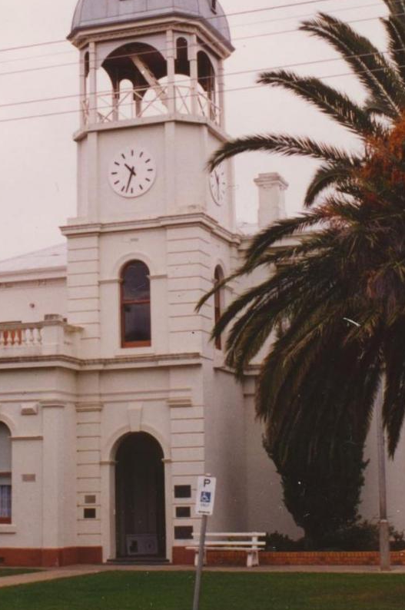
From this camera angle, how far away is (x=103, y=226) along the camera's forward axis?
3441 cm

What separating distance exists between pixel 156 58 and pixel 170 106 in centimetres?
270

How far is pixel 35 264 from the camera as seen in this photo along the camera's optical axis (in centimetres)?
4533

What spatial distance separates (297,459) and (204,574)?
17.1 feet

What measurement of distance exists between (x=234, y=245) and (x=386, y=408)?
14764mm

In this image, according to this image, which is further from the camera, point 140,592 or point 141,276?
point 141,276

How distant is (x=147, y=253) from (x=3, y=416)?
5731 mm

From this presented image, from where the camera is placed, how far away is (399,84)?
19778 mm

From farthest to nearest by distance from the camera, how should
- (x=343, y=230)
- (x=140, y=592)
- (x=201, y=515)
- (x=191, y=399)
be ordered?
1. (x=191, y=399)
2. (x=140, y=592)
3. (x=343, y=230)
4. (x=201, y=515)

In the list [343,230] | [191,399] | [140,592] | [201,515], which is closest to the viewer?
[201,515]

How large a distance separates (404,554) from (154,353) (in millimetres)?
8045

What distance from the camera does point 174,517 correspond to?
32746 millimetres

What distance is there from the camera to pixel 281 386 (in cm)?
2004

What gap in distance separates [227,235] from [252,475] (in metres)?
6.85

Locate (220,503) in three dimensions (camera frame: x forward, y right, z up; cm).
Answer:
(3413, 47, -528)

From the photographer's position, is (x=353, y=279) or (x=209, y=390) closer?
(x=353, y=279)

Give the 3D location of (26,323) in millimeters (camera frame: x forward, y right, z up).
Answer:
(34405, -4793, -508)

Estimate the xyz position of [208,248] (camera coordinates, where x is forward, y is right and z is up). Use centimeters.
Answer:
(3412, 17, 153)

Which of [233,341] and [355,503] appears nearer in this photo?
[233,341]

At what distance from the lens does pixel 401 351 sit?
20.6 meters

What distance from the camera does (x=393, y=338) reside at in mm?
20460

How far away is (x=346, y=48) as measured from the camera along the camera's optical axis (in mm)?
19769

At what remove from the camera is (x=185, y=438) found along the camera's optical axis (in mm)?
32715
